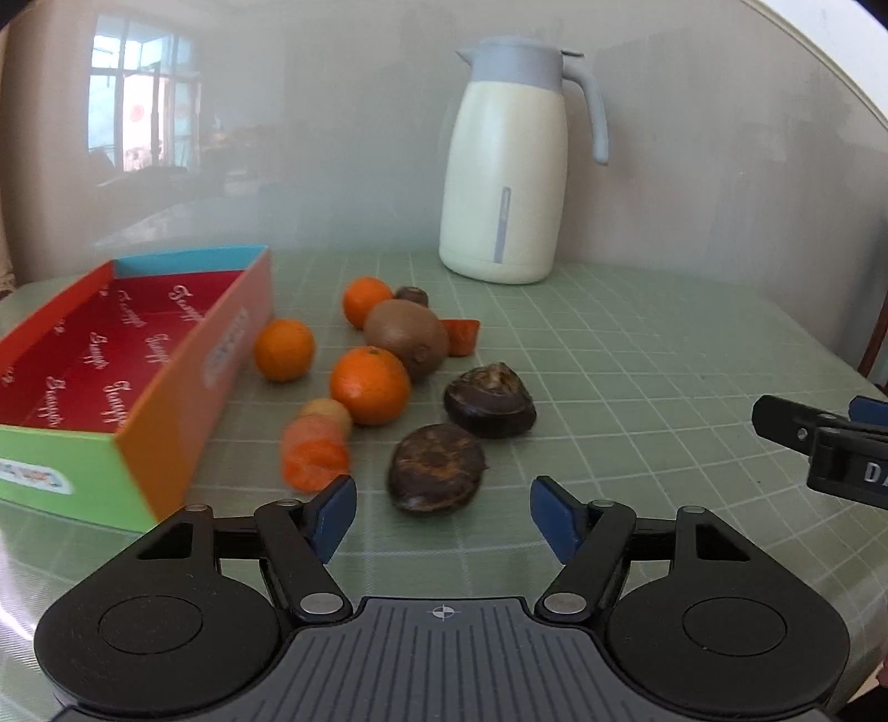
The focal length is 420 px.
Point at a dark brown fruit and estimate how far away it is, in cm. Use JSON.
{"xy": [436, 470], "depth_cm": 16.2}
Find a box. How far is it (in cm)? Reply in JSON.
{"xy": [115, 379], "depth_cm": 22.0}
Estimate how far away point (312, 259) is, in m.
0.443
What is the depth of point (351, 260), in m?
0.447
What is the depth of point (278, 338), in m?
0.224
